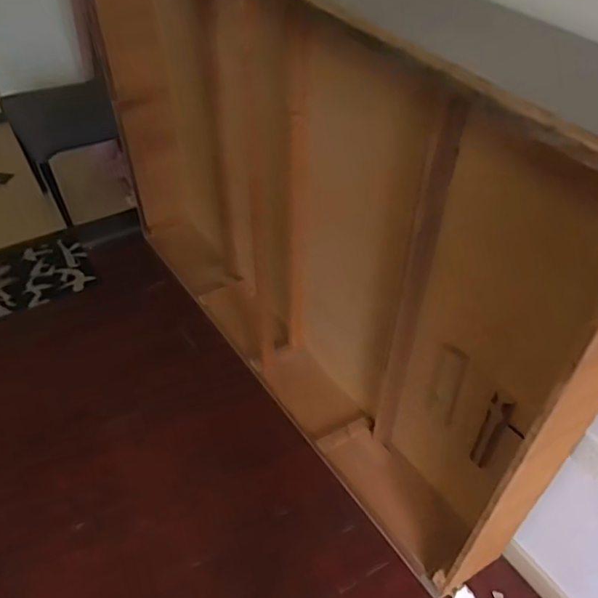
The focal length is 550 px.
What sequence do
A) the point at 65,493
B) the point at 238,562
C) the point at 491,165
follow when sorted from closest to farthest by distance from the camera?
the point at 491,165
the point at 238,562
the point at 65,493

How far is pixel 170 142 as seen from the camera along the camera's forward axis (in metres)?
2.427

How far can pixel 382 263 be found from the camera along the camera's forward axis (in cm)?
159.2

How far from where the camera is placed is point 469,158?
112.5cm

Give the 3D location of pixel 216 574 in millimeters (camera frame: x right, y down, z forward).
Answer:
(-249, 826, 1534)

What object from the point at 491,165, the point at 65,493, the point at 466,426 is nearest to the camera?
the point at 491,165

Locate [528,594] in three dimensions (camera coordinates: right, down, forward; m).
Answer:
(0.657, 0.843, 1.426)

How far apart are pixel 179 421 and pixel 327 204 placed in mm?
1003

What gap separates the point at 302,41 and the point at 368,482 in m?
1.183

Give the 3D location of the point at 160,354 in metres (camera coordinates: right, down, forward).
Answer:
(-0.549, 0.236, 2.204)

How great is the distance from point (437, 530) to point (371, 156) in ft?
3.412

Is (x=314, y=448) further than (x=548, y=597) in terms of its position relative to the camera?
Yes

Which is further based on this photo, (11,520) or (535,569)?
(11,520)

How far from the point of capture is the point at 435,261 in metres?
1.304

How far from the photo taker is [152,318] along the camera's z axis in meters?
2.282

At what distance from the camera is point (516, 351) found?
3.862ft

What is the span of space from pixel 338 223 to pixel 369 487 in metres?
0.797

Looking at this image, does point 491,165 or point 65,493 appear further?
point 65,493

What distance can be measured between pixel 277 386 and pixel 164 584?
0.758m

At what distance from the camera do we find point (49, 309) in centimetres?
227.3

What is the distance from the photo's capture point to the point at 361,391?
1.849 m

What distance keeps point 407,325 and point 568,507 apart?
59.7 cm

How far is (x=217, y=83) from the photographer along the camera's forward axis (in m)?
1.890
